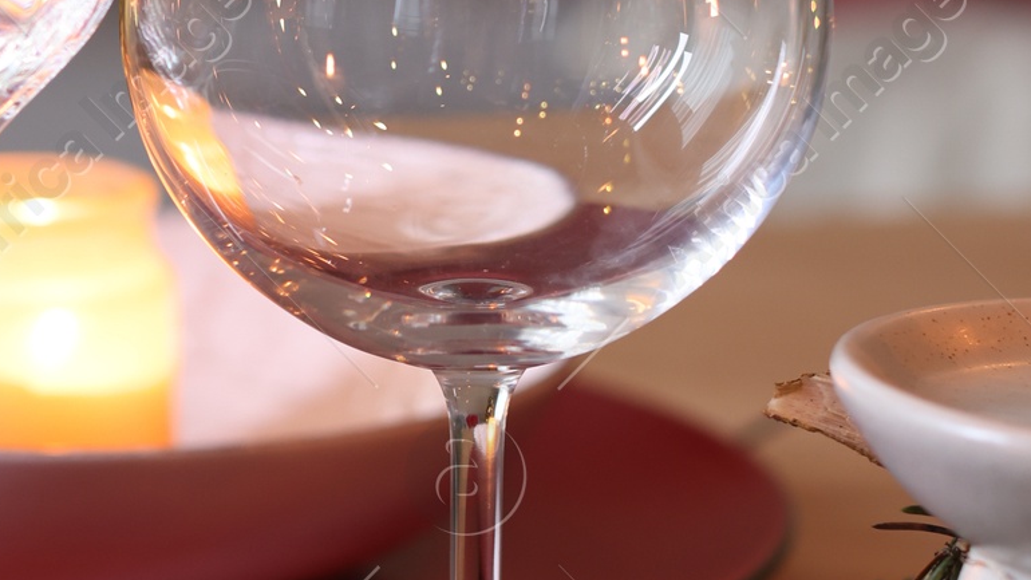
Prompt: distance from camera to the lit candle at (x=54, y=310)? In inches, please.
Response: 32.1 in

